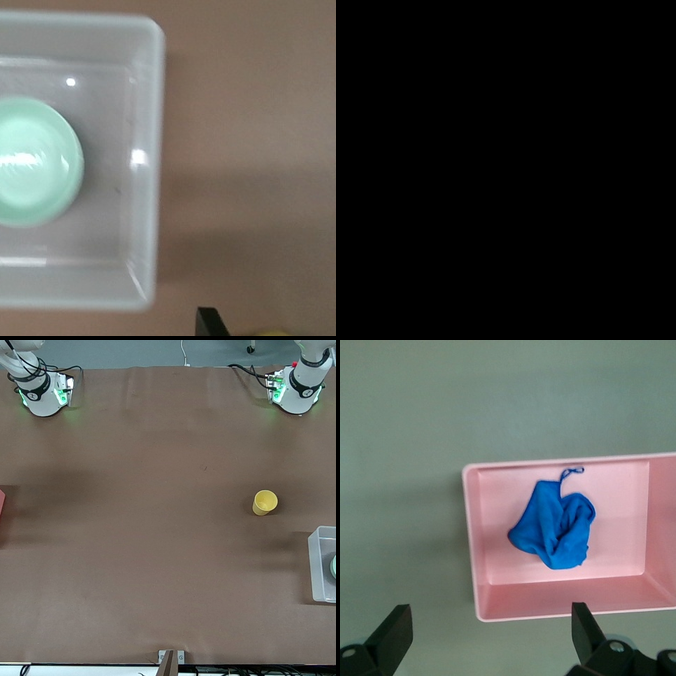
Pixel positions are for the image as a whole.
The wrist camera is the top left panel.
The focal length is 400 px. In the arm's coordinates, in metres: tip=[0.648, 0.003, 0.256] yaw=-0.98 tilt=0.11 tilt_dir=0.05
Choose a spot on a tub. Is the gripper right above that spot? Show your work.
Tub: pixel (147, 169)
Where the gripper would land: (87, 243)
Offset right in the image ≈ 0.054 m
Offset up in the image ≈ 0.075 m
Image right, in the arm's axes = (cos(yaw), sin(yaw)) = (cos(-0.98), sin(-0.98)) = (0.557, -0.830)
Image up, in the arm's axes = (-sin(yaw), cos(yaw)) = (0.830, 0.557)
Move = offset right · image right + offset up · image up = 0.054 · (0.557, -0.830) + 0.075 · (0.830, 0.557) = (0.092, -0.003) m
Goal = tip + move = (0.648, 0.003) + (0.092, -0.003) = (0.740, 0.000) m
Distance to move = √(0.092² + (-0.003)²) = 0.092 m
Lined up (within 0.02 m)? 0.092 ≥ 0.02, so no
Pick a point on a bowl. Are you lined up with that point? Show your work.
Bowl: pixel (20, 162)
Where the gripper would land: (87, 243)
Offset right in the image ≈ -0.068 m
Offset up in the image ≈ 0.088 m
Image right, in the arm's axes = (cos(yaw), sin(yaw)) = (cos(-0.98), sin(-0.98)) = (0.557, -0.830)
Image up, in the arm's axes = (-sin(yaw), cos(yaw)) = (0.830, 0.557)
Move = offset right · image right + offset up · image up = -0.068 · (0.557, -0.830) + 0.088 · (0.830, 0.557) = (0.035, 0.105) m
Goal = tip + move = (0.648, 0.003) + (0.035, 0.105) = (0.683, 0.108) m
Distance to move = √(0.035² + 0.105²) = 0.111 m
Lined up (within 0.02 m)? 0.111 ≥ 0.02, so no
